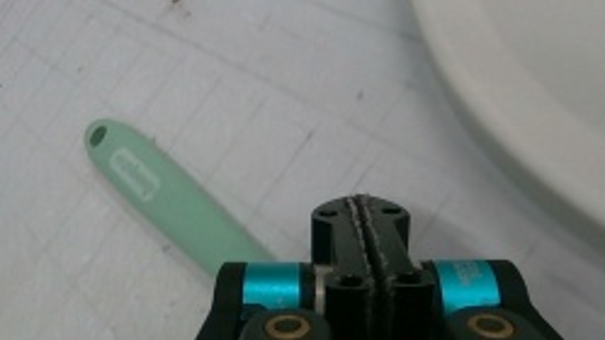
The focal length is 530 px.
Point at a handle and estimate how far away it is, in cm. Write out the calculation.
Pixel: (164, 190)
Opposite edges: (152, 221), (192, 179)
Apparent size = sqrt((192 - 152)**2 + (221 - 179)**2) = 58 px
Actual size ~ 1.5 cm
Depth = focal length * actual size / apparent size = 530 * 1.5 / 58 = 13.7 cm
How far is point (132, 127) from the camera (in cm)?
15.9
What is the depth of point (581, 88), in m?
0.092
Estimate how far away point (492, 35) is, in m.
0.103
